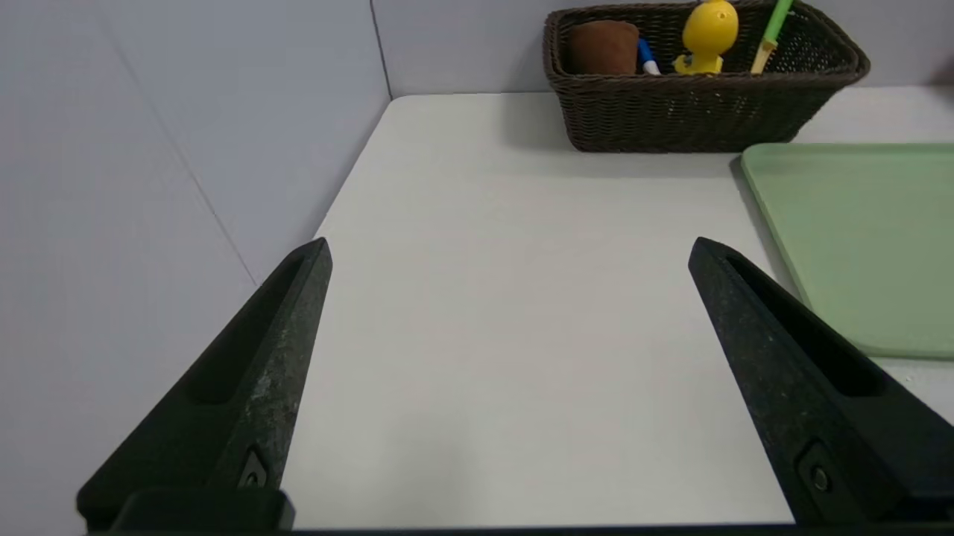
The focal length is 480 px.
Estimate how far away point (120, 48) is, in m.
0.270
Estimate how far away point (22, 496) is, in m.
0.232
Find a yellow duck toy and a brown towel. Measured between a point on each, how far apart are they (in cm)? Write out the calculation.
Yellow duck toy: at (710, 32), depth ≈ 48.6 cm
Brown towel: at (604, 39), depth ≈ 52.2 cm
Gap in the image plane ≈ 9.9 cm
Depth gap = 52.2 − 48.6 = 3.6 cm
Straight-line distance = √(gap in the image plane² + depth gap²) = √(9.9² + 3.6²) = 10.5 cm
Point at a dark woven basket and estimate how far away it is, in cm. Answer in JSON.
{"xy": [674, 112], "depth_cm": 47.5}
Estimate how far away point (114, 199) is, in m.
0.271
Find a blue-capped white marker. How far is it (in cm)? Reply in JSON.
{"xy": [644, 45], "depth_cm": 55.4}
